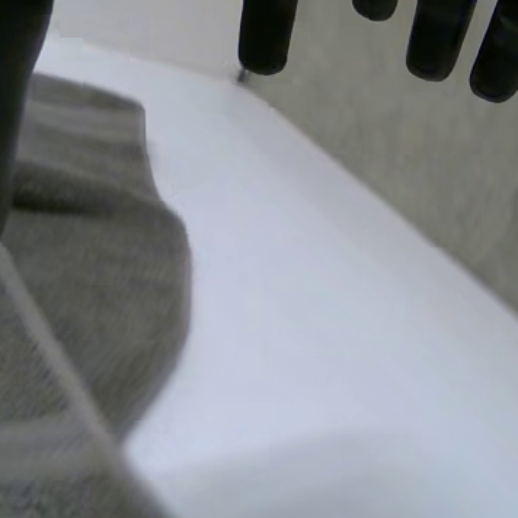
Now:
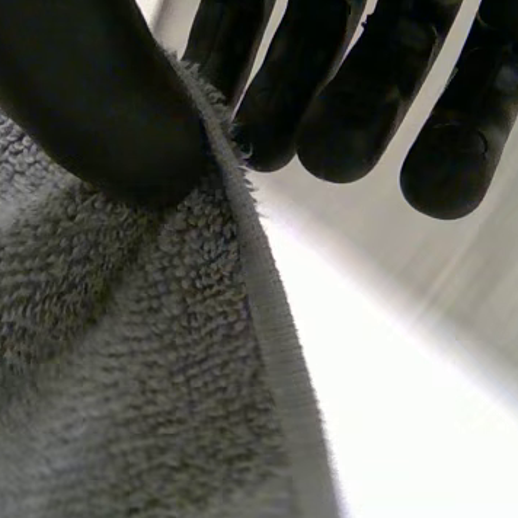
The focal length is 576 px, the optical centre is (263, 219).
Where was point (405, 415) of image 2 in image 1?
[437, 310]
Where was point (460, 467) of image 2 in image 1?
[475, 349]
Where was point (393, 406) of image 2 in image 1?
[428, 303]
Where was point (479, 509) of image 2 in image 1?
[484, 375]
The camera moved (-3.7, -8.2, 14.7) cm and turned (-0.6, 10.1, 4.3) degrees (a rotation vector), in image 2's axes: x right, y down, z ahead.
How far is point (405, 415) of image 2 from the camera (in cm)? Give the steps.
Match in image 1: (437, 310)
Lens distortion: small
Without the rotation = (437, 310) rotated by (0.6, -10.1, -4.3) degrees = (336, 292)
Shift in y = 292 − 415 = -123 px
Pixels from centre = 292 − 219 = 73 px
Depth = (focal length × move down − pixels from centre × move ahead) ÷ shift = (576 × (-8.2) − 73 × 14.7) ÷ (-123) = (-4723.2 − 1073.1) ÷ (-123) = -5796.3 ÷ (-123) = 47.1 cm
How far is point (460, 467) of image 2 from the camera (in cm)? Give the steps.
Match in image 1: (475, 349)
Lens distortion: small
Without the rotation = (475, 349) rotated by (0.6, -10.1, -4.3) degrees = (374, 325)
Shift in y = 325 − 467 = -142 px
Pixels from centre = 325 − 219 = 106 px
Depth = (focal length × move down − pixels from centre × move ahead) ÷ shift = (576 × (-8.2) − 106 × 14.7) ÷ (-142) = (-4723.2 − 1558.2) ÷ (-142) = -6281.4 ÷ (-142) = 44.2 cm
